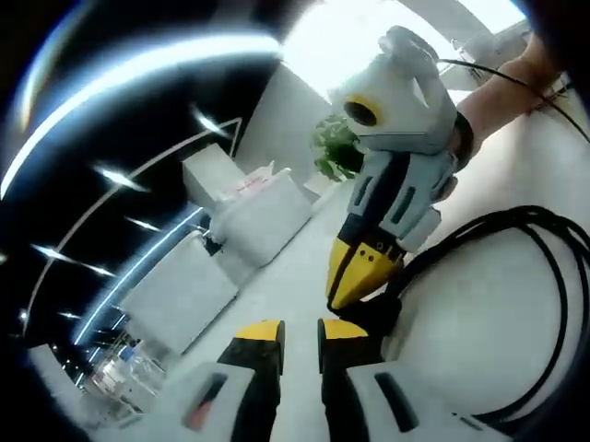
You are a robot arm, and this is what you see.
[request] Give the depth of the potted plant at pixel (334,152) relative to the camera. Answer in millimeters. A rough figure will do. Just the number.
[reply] 882
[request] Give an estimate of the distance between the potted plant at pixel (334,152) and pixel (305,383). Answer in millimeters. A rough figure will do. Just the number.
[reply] 912
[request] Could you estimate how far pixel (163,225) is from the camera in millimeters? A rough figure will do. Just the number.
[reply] 3713
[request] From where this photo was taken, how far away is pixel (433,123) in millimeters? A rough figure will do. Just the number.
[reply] 79
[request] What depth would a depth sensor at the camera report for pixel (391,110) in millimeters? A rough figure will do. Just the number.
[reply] 87
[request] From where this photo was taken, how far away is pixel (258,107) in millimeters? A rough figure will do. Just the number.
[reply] 2908
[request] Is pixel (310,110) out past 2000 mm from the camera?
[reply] Yes
